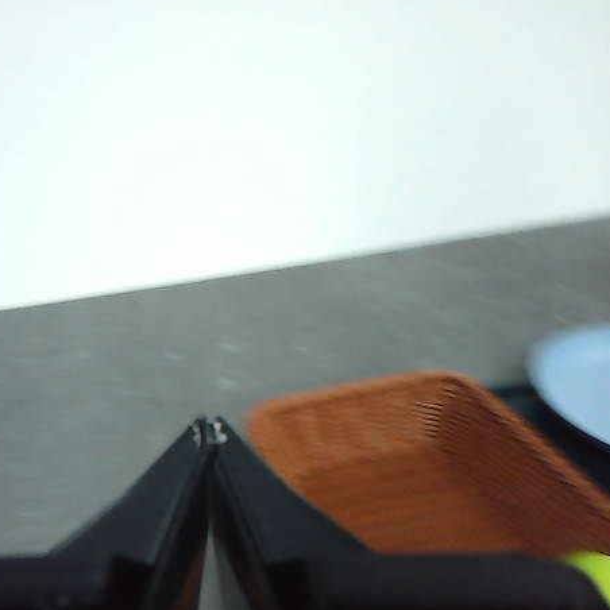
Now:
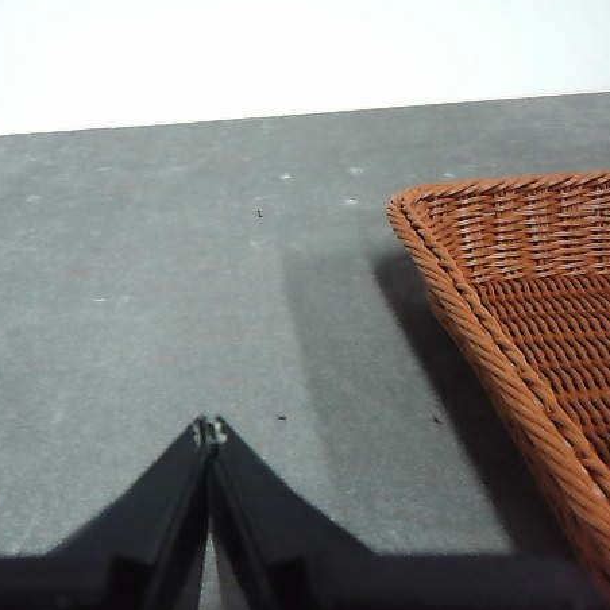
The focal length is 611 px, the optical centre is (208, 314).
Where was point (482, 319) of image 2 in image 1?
hidden
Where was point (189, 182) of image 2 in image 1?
[92, 370]
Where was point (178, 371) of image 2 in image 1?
hidden
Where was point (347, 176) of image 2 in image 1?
[222, 354]
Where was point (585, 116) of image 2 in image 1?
[402, 277]
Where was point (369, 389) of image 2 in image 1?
hidden
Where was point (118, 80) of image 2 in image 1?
[21, 270]
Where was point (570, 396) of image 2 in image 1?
hidden
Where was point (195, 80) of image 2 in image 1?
[89, 265]
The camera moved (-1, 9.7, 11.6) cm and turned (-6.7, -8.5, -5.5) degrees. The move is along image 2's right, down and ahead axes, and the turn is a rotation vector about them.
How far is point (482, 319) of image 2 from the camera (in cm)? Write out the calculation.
Match in image 1: hidden, so can't triangulate
Depth ≈ 25.1 cm
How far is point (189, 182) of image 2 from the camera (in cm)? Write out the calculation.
Match in image 1: (92, 370)
Lens distortion: small
Corrected for the turn = (92, 370) rotated by (6.7, 8.5, 5.5) degrees = (183, 291)
Disparity in y = 291 − 182 = 109 px
Pixels from centre = 291 − 314 = -23 px
Depth = (focal length × move down − pixels from centre × move ahead) ÷ disparity = (611 × 9.7 − (-23) × 11.6) ÷ 109 = (5926.7 − (-266.8)) ÷ 109 = 6193.5 ÷ 109 = 56.8 cm
